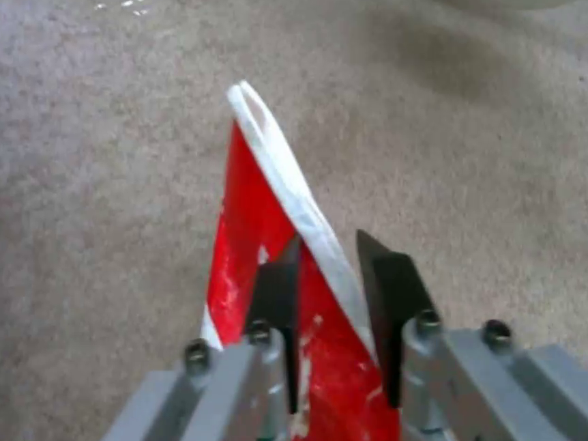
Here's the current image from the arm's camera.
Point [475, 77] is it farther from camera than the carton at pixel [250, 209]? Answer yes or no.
yes
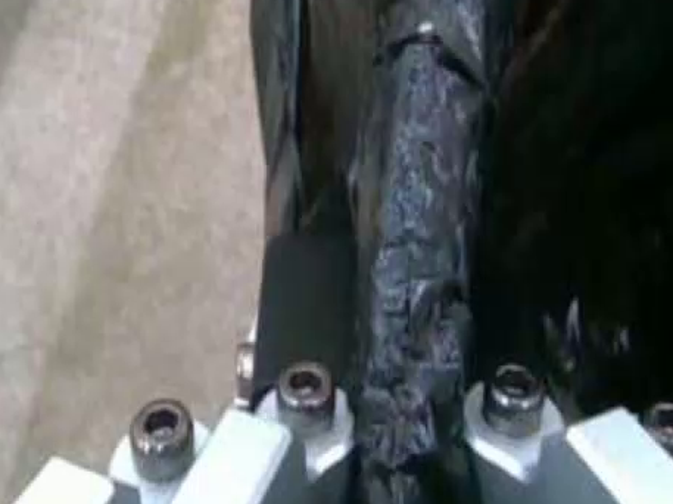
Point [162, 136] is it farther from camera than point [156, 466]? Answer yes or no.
yes
